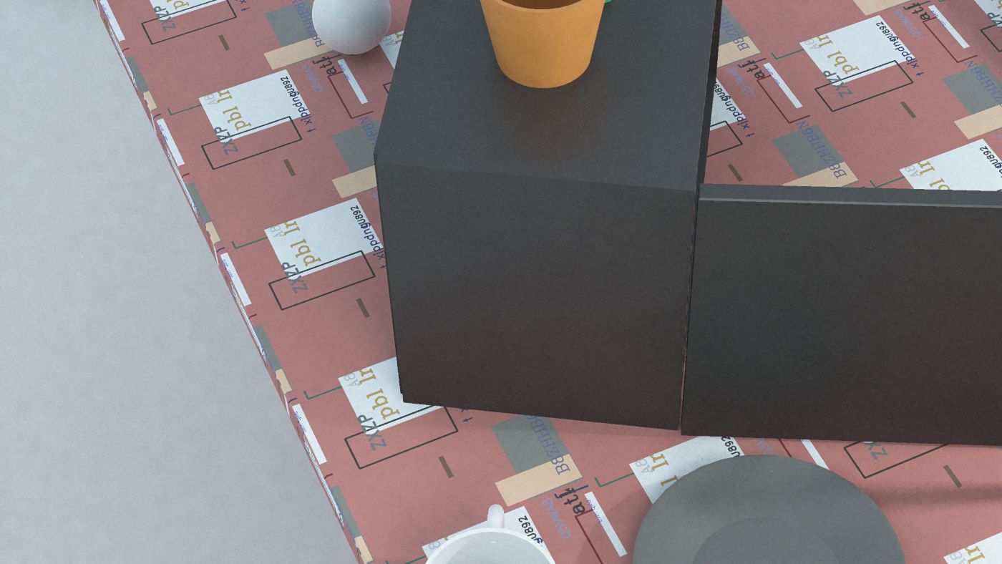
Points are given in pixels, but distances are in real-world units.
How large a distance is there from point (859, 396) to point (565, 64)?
1.049 ft

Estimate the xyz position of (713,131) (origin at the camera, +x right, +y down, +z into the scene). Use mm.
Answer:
(174, -123, 1638)

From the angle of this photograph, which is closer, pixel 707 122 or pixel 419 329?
pixel 419 329

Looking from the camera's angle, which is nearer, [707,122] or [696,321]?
[696,321]

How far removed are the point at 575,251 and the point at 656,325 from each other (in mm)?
89

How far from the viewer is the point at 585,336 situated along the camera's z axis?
1381mm

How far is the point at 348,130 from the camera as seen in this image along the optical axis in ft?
5.412

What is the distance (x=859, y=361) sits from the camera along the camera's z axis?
1.364 metres

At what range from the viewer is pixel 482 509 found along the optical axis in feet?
4.638

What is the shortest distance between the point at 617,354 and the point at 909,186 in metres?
0.341

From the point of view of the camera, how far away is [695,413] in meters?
1.423

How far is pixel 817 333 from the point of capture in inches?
52.88

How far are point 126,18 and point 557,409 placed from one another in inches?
22.33

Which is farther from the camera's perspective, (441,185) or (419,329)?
(419,329)

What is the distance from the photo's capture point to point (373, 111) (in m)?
1.663

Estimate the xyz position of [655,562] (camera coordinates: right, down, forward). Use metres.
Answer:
(0.106, 0.191, 1.364)

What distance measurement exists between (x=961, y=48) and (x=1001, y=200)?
1.582ft

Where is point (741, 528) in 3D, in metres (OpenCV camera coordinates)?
(0.167, 0.171, 1.393)

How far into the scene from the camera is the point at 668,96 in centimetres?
130.2

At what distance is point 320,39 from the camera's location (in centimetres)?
168.7

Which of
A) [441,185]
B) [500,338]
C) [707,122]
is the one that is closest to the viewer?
[441,185]

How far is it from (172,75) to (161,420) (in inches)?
28.81

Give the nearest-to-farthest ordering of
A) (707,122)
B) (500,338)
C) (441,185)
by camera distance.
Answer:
(441,185)
(500,338)
(707,122)
